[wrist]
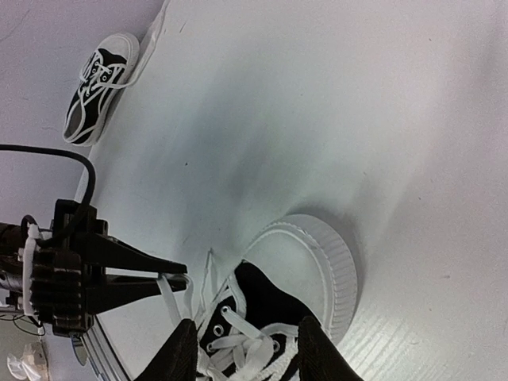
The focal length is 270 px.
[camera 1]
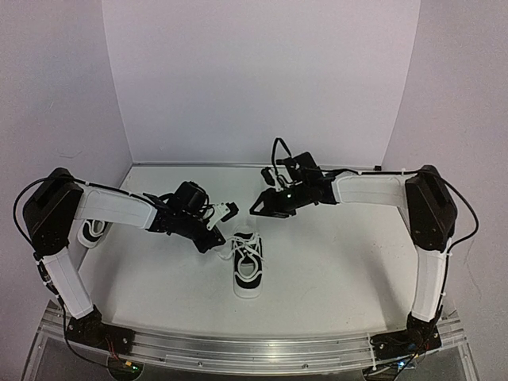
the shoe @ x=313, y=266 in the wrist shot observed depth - 16.2 centimetres
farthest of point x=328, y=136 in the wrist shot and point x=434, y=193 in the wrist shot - Point x=328, y=136 in the wrist shot
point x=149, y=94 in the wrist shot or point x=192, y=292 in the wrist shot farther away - Point x=149, y=94 in the wrist shot
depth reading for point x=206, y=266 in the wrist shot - 26.7 centimetres
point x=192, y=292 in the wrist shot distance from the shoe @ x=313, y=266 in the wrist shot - 16.0 centimetres
